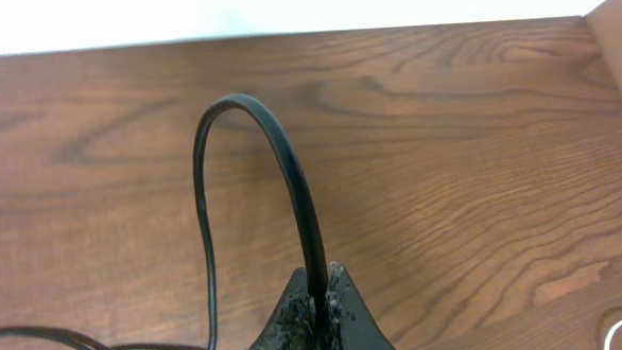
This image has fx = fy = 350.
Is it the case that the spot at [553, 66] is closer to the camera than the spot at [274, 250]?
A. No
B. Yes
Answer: A
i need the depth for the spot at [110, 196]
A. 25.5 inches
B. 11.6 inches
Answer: B
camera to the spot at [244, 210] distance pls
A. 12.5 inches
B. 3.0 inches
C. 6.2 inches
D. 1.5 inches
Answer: A
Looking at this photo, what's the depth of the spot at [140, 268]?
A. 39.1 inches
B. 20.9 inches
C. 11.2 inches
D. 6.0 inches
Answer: C
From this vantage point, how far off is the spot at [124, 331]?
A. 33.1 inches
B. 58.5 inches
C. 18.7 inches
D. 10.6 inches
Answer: D
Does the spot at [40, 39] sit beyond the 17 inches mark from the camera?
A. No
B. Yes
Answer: A
